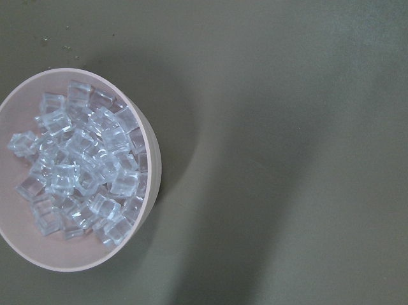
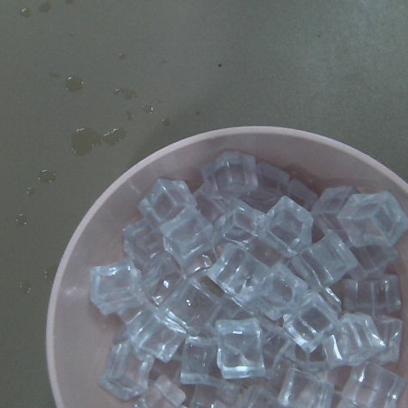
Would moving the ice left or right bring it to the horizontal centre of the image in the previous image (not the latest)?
right
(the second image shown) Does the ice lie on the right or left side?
right
